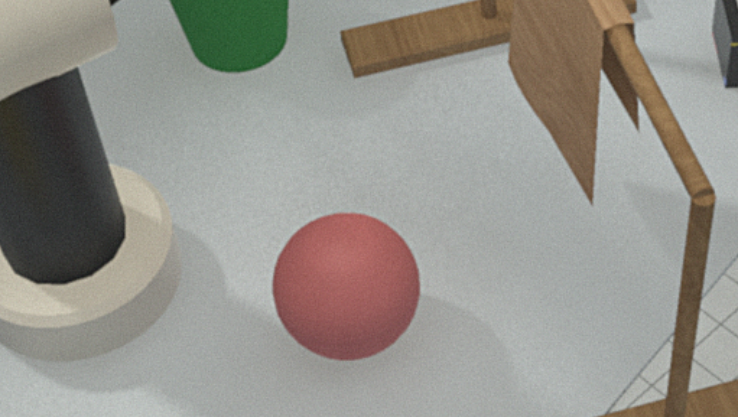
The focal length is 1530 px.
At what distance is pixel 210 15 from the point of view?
2.587 ft

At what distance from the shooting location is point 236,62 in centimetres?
82.3

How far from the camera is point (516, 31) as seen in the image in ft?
2.319

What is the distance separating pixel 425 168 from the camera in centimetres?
77.6

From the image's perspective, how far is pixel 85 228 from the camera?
0.682 meters

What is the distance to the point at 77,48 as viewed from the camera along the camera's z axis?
23.67 inches

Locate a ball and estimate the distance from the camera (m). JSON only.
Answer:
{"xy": [345, 286], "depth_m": 0.656}

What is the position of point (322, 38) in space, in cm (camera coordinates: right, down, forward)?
(-2.5, -9.4, 84.3)

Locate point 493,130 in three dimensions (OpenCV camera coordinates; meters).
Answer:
(0.064, -0.040, 0.788)

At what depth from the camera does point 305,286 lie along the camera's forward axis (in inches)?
26.03

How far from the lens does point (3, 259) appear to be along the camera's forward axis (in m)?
0.714
